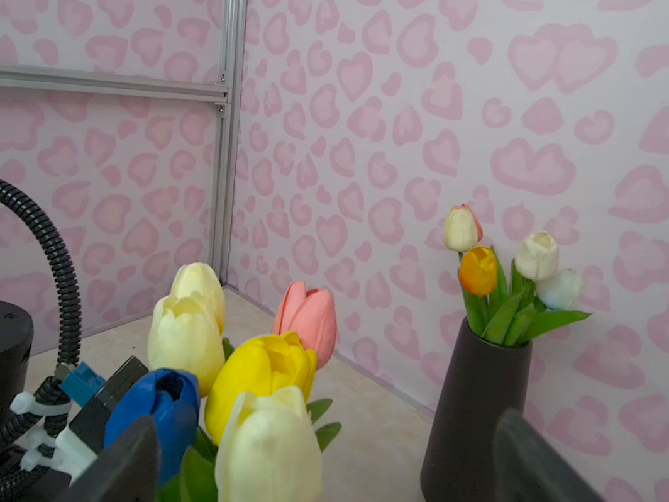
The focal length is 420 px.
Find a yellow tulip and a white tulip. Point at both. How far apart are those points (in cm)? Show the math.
Yellow tulip: at (476, 271), depth ≈ 37.2 cm
White tulip: at (536, 261), depth ≈ 37.4 cm
Difference in the image plane ≈ 5.3 cm
Depth difference = 37.4 - 37.2 = 0.2 cm
Straight-line distance = √(difference in the image plane² + depth difference²) = √(5.3² + 0.2²) = 5.3 cm
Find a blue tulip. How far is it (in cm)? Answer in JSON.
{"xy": [162, 394], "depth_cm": 20.8}
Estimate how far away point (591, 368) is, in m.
0.522
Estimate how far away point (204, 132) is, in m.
0.884
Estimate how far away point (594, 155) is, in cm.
50.5
